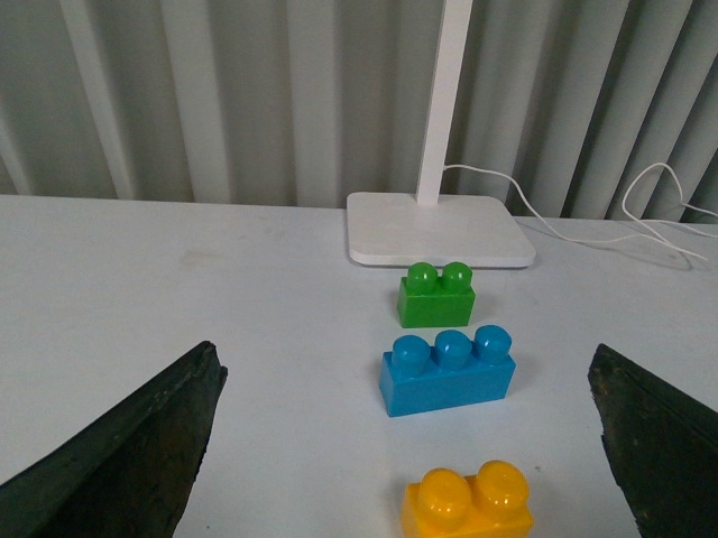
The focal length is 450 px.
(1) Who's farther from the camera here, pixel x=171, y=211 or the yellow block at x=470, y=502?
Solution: Pixel x=171, y=211.
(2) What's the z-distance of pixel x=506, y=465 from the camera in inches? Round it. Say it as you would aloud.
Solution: Nine inches.
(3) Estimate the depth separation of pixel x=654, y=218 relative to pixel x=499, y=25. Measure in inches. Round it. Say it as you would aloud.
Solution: Four inches.
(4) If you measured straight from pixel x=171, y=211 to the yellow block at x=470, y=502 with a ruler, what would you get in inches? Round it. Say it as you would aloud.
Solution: Twenty-one inches.
